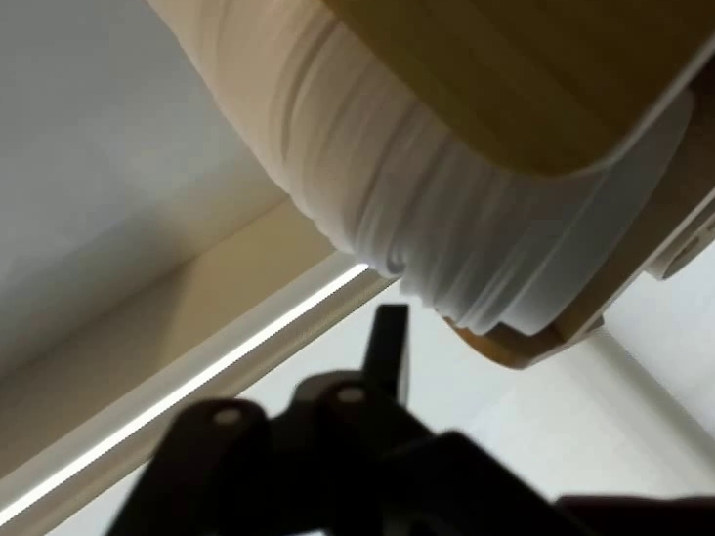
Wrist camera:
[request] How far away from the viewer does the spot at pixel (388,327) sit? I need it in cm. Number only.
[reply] 14.6
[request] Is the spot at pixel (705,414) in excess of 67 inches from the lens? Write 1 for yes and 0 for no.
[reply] 0
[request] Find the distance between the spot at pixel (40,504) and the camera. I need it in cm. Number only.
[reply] 86.8
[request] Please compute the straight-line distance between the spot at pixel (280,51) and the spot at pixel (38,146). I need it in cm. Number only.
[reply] 54.0
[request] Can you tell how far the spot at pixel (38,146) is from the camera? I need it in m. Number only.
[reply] 0.642
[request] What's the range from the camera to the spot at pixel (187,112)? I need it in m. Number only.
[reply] 0.719
